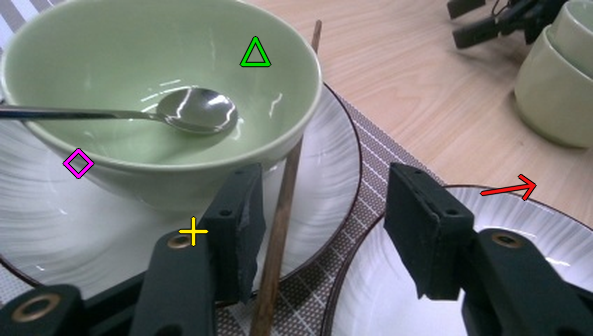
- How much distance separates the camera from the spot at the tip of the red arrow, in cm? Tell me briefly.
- It's about 23.1 cm away.
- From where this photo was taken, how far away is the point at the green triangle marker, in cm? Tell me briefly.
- That's 17.4 cm.
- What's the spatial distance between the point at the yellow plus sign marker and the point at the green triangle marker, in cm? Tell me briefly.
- 13.2 cm
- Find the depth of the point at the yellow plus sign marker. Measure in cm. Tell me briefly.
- Roughly 7.0 cm from the viewpoint.
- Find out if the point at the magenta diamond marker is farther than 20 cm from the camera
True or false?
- False.
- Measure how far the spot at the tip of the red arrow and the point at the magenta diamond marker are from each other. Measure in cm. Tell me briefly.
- Roughly 28.7 cm.
